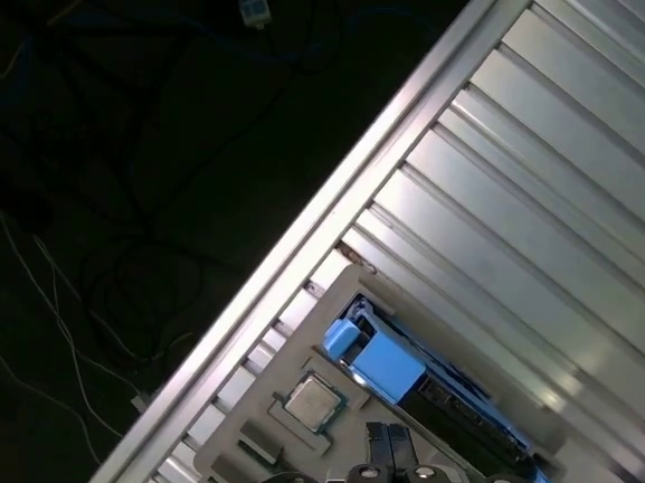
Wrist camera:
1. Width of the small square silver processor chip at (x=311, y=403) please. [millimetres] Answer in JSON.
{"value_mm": 34}
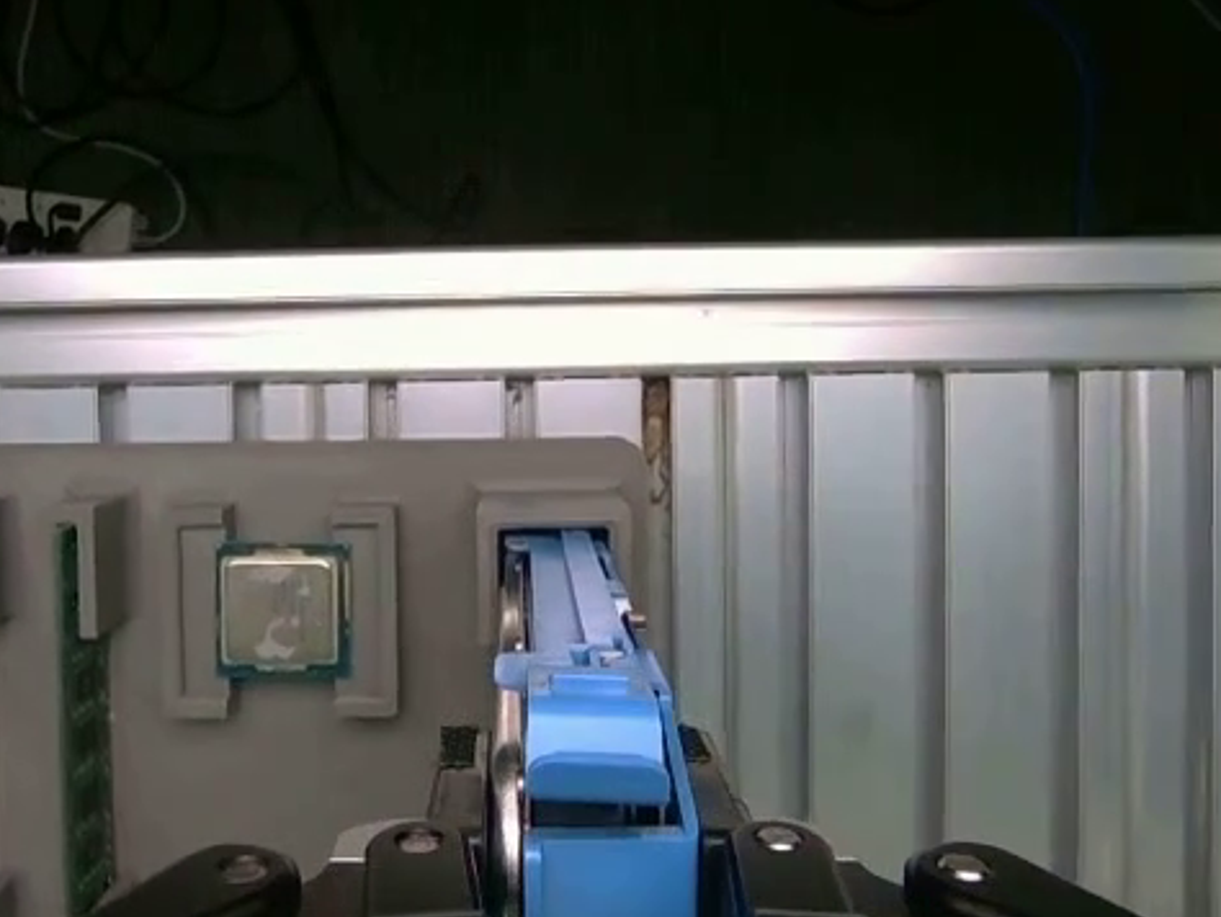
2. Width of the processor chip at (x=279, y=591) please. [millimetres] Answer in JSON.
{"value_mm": 34}
